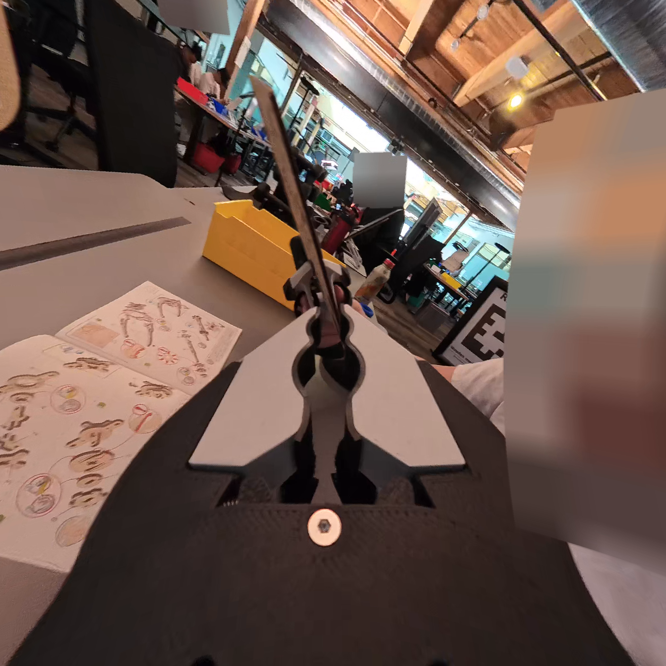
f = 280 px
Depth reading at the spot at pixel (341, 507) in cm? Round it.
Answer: 5
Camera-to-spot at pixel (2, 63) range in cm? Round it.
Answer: 21
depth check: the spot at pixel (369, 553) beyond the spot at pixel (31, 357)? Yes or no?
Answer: No.
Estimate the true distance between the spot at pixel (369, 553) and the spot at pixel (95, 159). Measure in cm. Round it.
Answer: 314
